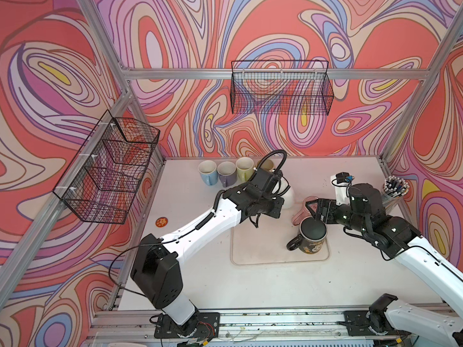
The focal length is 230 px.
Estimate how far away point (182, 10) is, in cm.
77.6
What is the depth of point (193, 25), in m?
0.81
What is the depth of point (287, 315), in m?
0.78
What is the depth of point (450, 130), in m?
0.83
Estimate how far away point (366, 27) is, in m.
0.82
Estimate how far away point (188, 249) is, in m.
0.47
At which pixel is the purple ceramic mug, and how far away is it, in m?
(227, 174), 1.060 m
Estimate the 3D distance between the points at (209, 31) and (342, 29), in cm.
46.8
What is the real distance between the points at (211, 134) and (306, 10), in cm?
64.6
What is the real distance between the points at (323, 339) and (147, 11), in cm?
119.9
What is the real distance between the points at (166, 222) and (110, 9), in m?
0.77
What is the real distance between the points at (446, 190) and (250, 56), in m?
0.87
